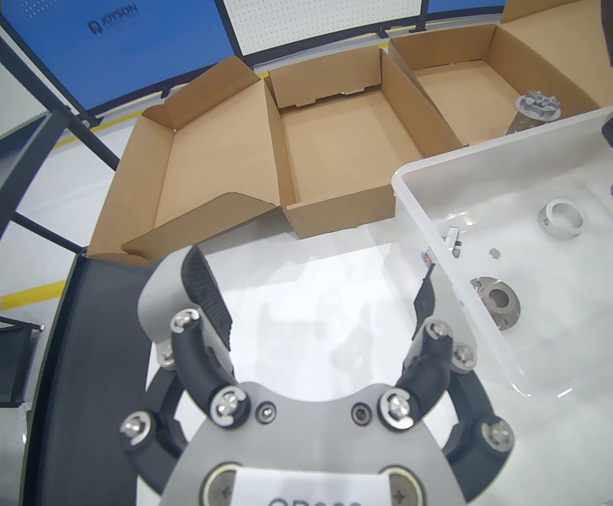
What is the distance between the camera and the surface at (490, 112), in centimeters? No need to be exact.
35 centimeters.
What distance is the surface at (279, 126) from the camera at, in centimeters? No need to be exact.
Approximately 39 centimeters.
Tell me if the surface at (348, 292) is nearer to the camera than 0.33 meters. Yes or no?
yes
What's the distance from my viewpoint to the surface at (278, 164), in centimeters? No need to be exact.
About 30 centimeters from the camera.
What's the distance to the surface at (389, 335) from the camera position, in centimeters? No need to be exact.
23 centimeters or so.
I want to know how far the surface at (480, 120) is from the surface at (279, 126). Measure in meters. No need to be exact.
Somewhere around 0.32 meters.
